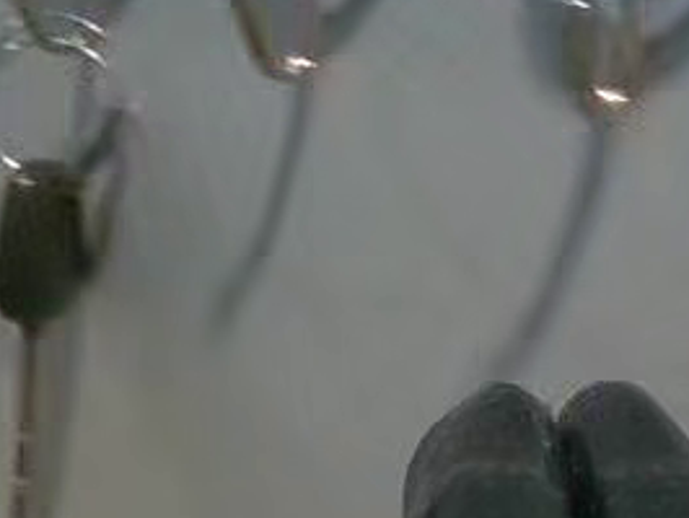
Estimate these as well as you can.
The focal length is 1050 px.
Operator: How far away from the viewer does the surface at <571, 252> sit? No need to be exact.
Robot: 16 cm.
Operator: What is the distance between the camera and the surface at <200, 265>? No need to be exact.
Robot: I'd estimate 22 cm.
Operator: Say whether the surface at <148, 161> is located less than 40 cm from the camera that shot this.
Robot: yes
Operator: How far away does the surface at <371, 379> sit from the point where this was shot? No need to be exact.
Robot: Maybe 19 cm.
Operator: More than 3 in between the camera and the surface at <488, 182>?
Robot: yes
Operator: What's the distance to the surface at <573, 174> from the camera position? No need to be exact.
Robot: Around 16 cm.
